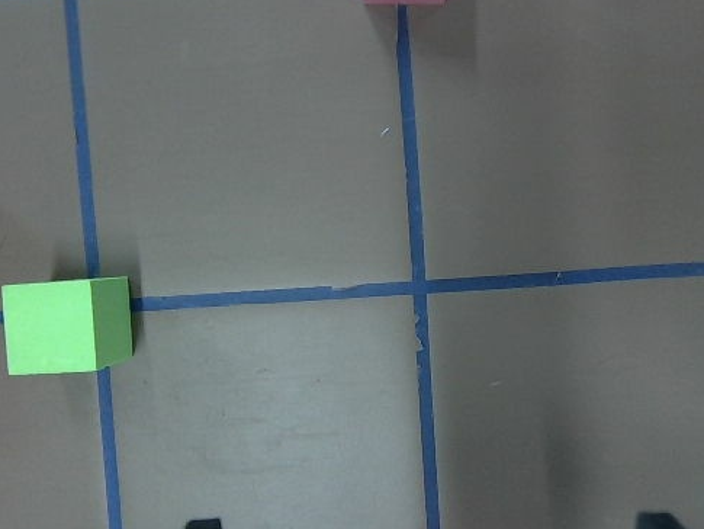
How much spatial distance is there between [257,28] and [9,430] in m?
0.355

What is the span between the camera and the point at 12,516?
51.5cm

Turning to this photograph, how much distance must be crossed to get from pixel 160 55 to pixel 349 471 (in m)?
0.336

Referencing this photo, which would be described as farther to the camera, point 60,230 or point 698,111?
point 60,230

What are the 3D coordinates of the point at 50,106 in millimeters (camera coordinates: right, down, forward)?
(-223, -117, 510)

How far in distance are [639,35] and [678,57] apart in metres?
0.032

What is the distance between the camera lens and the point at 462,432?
19.27 inches

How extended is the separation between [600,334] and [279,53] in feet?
1.018

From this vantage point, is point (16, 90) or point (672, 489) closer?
point (672, 489)

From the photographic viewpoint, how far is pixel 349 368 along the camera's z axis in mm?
496

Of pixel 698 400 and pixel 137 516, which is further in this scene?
pixel 137 516

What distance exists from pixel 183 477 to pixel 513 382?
256 millimetres

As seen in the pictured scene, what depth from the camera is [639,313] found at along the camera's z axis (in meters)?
0.479

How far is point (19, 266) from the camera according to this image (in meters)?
0.513

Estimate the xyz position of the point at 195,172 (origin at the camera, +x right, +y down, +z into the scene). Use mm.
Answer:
(-115, -68, 503)

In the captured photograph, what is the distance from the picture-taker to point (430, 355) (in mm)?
491

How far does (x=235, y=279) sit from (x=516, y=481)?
255 mm

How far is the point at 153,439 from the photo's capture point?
1.663 feet

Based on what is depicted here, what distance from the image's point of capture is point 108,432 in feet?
1.671

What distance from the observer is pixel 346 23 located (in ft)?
1.621

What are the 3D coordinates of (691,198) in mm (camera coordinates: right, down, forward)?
(243, -47, 476)
